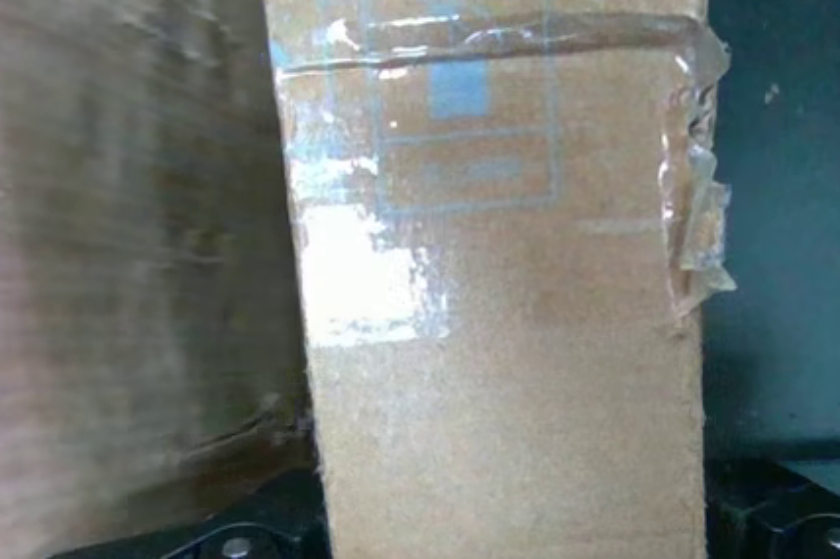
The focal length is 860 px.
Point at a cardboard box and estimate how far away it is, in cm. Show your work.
Pixel: (493, 55)
Edges: (310, 368), (697, 362)
Span in the image = sqrt((697 - 310)**2 + (368 - 362)**2) = 387 px
Physical span ~ 5.4 cm
Distance from the camera = focal length * physical span / span in the image = 860 * 5.4 / 387 = 12.0 cm
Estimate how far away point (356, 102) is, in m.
0.115
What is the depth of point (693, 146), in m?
0.115
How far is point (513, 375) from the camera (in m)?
0.119
